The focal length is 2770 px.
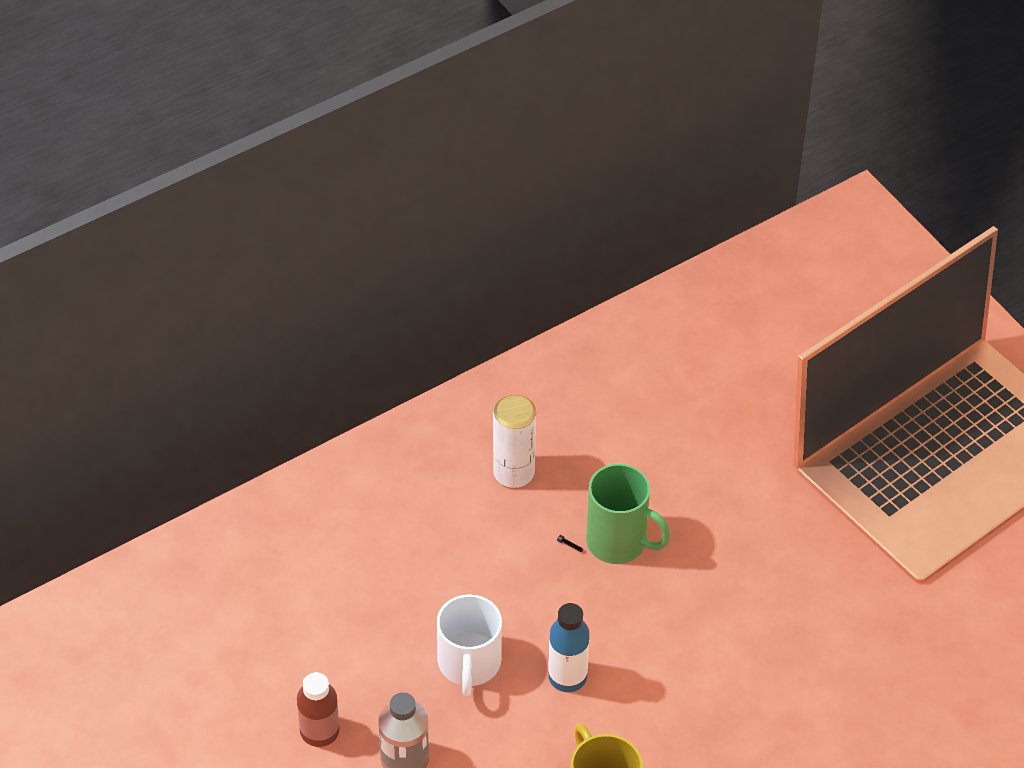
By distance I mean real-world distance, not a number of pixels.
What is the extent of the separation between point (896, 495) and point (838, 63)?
1582 millimetres

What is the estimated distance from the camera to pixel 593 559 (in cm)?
348.4

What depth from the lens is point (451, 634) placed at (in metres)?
3.400

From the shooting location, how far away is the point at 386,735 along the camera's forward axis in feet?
10.577

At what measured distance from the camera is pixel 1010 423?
3607 mm

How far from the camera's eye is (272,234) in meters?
3.482

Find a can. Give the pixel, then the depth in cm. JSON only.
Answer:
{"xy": [514, 441], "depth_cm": 346.8}

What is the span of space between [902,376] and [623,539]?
0.451 m

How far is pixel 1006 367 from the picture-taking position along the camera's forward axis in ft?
12.024

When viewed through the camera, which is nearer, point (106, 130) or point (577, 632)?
point (577, 632)

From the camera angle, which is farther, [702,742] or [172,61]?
[172,61]

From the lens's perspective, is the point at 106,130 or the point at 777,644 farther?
the point at 106,130

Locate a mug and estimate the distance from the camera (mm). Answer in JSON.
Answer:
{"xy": [620, 515], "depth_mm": 3397}

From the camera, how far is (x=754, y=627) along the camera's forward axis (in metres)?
3.423

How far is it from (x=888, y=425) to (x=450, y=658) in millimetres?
683

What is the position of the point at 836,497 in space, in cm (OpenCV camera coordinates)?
(41.3, 14.5, 353.2)

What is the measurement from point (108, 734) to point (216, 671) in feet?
0.500

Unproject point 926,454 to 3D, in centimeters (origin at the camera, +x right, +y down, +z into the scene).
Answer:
(53.4, 9.1, 357.4)

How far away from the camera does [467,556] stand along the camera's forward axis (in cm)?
348.5
